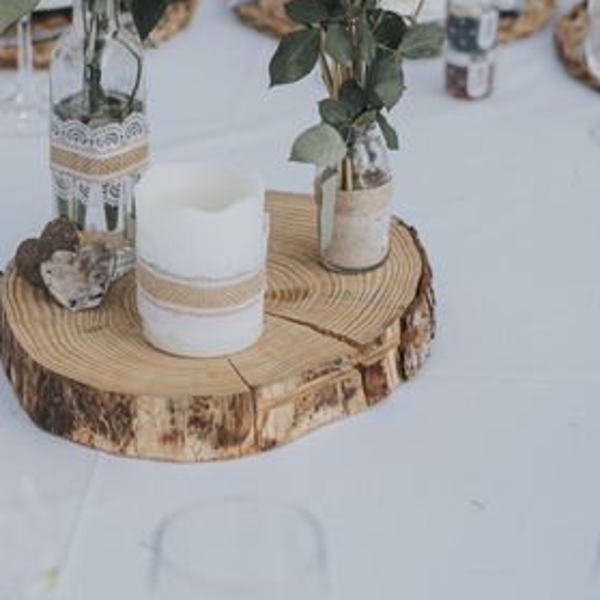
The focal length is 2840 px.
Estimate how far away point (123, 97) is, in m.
1.94
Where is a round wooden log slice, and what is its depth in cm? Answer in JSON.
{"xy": [239, 390], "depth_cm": 179.2}
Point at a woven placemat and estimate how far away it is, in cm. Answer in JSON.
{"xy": [508, 26], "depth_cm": 239.7}
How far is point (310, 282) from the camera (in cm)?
194.0
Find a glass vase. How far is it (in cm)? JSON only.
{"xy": [97, 125], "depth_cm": 190.5}
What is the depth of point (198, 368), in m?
1.83
